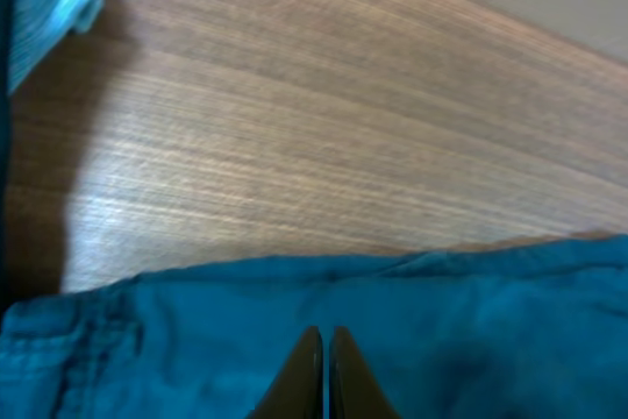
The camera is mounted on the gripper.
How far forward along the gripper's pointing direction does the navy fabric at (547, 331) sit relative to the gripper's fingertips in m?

0.088

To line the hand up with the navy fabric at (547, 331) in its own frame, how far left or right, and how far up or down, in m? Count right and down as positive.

0.122, 0.081

